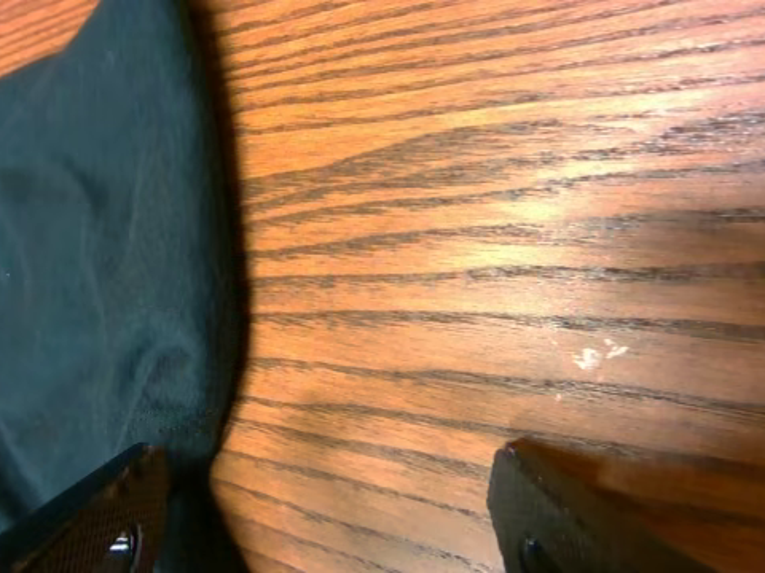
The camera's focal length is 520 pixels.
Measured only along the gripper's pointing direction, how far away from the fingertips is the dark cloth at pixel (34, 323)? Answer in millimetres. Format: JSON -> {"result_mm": 88}
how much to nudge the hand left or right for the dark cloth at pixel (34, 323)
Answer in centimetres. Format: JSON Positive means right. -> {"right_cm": -10.5}
